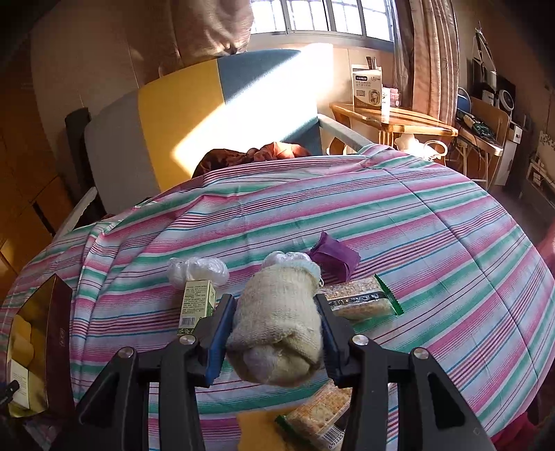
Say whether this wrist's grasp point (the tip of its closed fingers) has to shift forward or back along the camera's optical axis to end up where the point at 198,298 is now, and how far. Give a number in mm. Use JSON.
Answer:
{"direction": "forward", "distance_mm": 88}

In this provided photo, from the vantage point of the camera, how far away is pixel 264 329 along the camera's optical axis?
81 millimetres

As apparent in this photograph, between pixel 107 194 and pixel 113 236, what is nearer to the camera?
pixel 113 236

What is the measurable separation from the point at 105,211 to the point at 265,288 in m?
1.175

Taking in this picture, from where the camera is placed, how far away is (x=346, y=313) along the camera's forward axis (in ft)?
0.617

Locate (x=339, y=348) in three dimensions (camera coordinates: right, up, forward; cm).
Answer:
(2.5, -4.0, 7.1)

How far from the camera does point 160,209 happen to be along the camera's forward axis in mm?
364

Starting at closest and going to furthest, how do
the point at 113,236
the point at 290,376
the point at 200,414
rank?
1. the point at 290,376
2. the point at 200,414
3. the point at 113,236

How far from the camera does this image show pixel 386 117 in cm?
70.8

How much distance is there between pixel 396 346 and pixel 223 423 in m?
0.187

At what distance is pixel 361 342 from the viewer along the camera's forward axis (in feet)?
0.234

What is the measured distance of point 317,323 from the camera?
0.088m

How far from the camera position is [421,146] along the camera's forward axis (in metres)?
0.716

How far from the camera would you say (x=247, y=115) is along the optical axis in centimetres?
76.0

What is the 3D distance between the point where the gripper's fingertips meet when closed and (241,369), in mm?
53

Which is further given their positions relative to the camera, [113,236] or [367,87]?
[367,87]

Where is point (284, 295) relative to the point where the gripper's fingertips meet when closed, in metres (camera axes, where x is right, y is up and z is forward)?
(0.005, 0.012, -0.032)

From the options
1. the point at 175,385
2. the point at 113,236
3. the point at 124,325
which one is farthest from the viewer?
the point at 113,236

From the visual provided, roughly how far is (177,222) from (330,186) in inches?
11.35

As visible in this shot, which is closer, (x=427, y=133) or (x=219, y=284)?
(x=219, y=284)

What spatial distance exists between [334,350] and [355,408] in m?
0.027

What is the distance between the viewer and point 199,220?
363 mm

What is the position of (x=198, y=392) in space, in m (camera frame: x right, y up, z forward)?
(-0.075, -0.152, 0.166)

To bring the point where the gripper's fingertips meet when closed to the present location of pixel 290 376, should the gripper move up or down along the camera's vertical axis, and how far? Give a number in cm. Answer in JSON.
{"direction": "down", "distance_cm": 1.9}

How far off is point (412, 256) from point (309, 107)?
0.799 metres

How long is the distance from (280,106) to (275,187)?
57.8 centimetres

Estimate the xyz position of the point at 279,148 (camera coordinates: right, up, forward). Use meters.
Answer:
(0.023, 0.306, 0.648)
